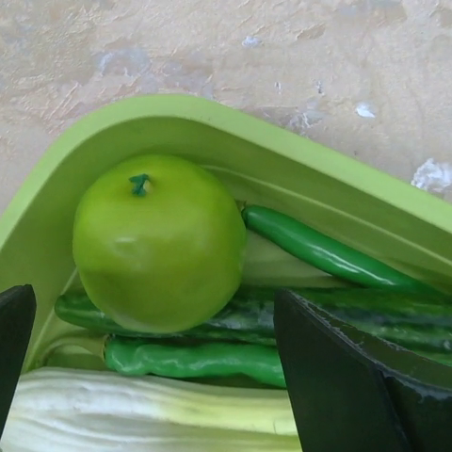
<question>the green fruit how wide</question>
<answer>7.1 cm</answer>
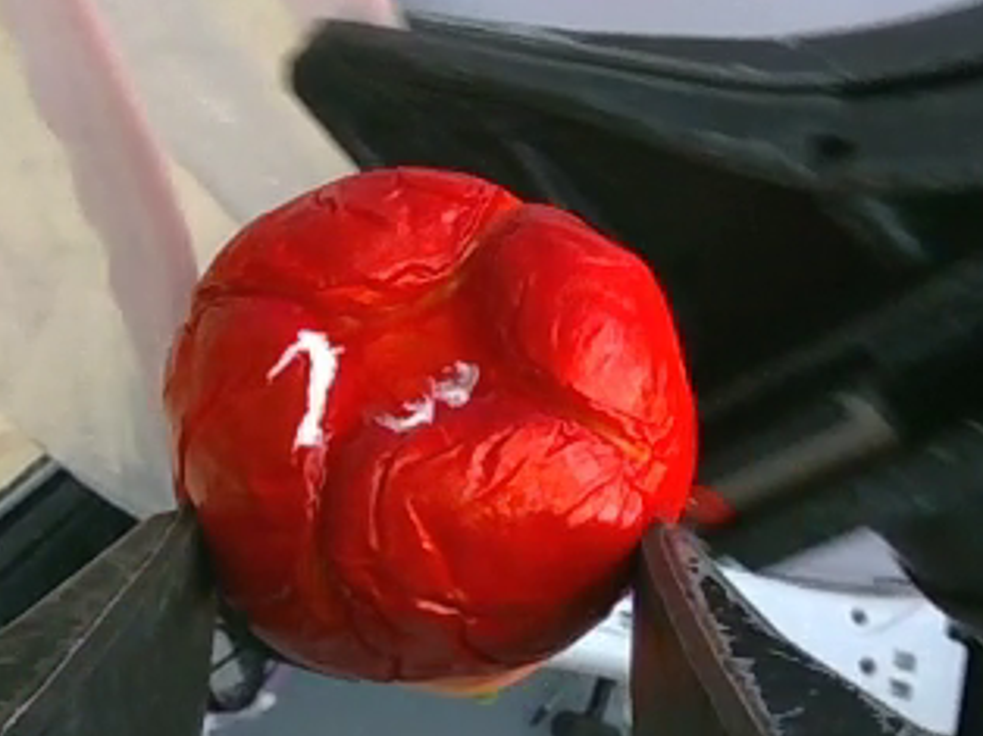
<question>the red pepper how wide</question>
<answer>5.4 cm</answer>
